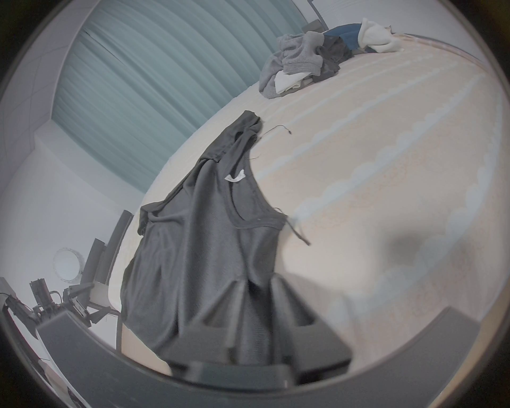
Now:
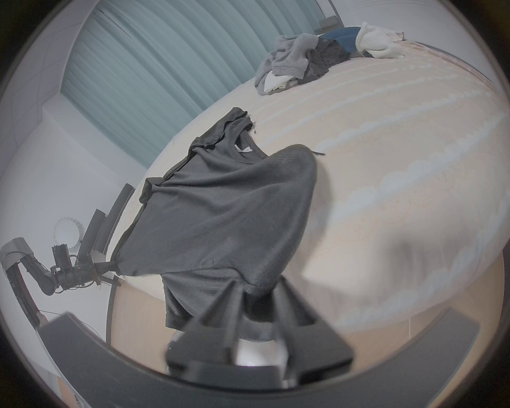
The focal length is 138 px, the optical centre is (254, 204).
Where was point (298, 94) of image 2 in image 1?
[322, 90]
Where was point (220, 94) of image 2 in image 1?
[214, 109]
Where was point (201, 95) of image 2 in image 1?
[193, 113]
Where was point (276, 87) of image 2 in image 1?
[289, 87]
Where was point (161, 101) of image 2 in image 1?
[154, 123]
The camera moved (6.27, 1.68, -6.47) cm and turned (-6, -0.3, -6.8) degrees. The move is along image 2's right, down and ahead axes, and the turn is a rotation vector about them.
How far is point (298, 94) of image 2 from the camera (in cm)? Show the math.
Match in image 1: (322, 90)
Lens distortion: too large to triangulate
Depth by eye ≈ 24.2 cm
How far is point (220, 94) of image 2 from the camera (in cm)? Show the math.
Match in image 1: (214, 109)
Lens distortion: too large to triangulate
Depth by eye ≈ 127.7 cm
